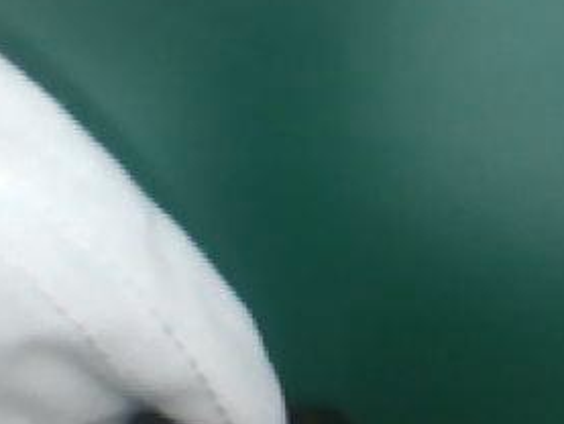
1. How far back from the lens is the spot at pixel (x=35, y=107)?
Roughly 4.1 inches.
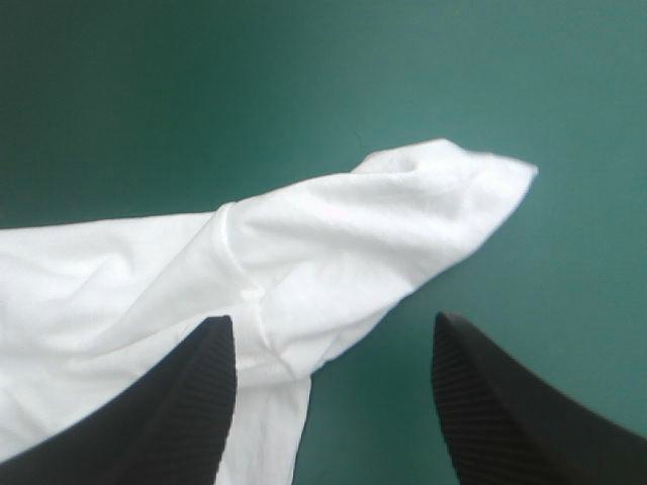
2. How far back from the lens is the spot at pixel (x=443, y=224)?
Roughly 9.4 inches.
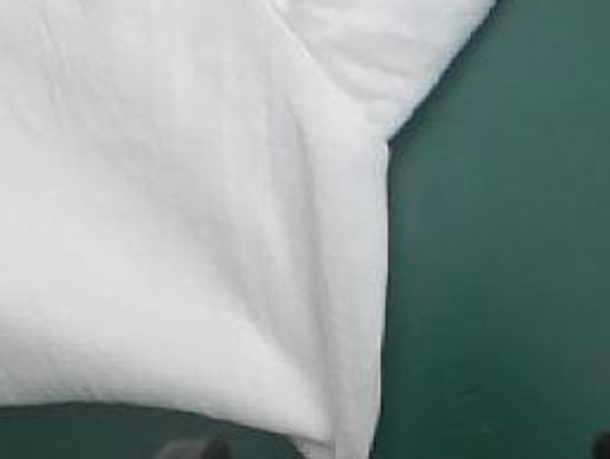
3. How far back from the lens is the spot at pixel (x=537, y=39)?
Roughly 11.6 inches.
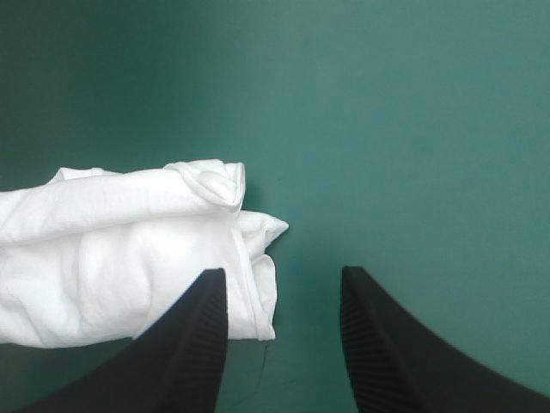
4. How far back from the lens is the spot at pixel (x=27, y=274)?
Roughly 10.4 inches.
